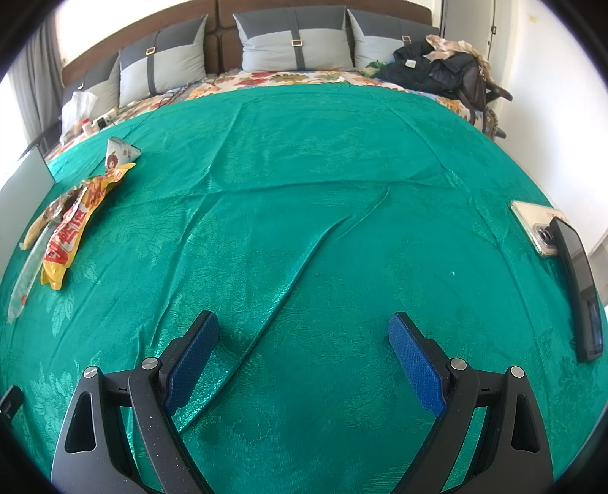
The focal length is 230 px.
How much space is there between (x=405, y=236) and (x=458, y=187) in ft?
0.338

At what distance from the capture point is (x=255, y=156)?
0.687ft

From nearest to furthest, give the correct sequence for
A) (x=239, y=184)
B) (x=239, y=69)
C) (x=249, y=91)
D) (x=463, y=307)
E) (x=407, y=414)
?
(x=407, y=414) → (x=463, y=307) → (x=239, y=184) → (x=249, y=91) → (x=239, y=69)

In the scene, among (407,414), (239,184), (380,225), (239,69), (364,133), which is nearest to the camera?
(407,414)

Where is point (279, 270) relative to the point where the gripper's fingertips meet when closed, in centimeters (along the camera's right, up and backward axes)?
(-1.3, 2.6, -0.4)

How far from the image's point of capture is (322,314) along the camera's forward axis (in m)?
0.117

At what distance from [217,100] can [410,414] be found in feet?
1.663

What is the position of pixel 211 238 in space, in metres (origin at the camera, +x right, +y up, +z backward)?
(-0.060, 0.009, -0.149)

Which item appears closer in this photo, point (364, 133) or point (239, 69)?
point (364, 133)

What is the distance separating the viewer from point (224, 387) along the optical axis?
9.4cm

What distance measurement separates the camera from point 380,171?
193 mm

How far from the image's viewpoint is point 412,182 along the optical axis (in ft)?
0.604

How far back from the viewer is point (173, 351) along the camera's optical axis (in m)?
0.074

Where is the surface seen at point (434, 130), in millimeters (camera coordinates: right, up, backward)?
(195, 175, -267)

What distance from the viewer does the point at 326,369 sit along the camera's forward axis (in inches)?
3.93

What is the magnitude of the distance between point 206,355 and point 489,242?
20.7 centimetres

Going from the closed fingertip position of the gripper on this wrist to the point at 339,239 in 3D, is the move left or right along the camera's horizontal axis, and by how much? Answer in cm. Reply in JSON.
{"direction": "right", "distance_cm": 2.3}

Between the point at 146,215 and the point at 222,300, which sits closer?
the point at 222,300

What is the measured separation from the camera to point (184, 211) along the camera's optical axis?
166 mm

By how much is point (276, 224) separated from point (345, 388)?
0.107 metres

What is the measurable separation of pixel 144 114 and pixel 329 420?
0.607 m

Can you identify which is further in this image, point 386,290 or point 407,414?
point 386,290

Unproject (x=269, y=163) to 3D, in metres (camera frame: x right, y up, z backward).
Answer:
(-0.028, 0.079, -0.200)

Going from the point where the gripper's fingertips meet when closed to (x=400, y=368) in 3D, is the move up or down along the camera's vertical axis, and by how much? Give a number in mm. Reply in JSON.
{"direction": "down", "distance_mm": 21}

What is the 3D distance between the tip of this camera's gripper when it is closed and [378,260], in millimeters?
55

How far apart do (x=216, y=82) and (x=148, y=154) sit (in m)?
0.850

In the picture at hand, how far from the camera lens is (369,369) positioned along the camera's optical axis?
99 mm
